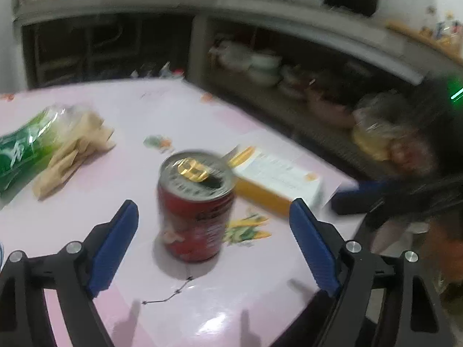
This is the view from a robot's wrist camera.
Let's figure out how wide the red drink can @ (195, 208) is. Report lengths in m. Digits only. 0.06
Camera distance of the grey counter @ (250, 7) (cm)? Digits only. 76
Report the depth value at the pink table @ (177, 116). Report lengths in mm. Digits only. 439
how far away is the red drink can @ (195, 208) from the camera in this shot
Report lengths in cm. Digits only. 15
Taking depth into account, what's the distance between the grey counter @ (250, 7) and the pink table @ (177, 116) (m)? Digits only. 0.62
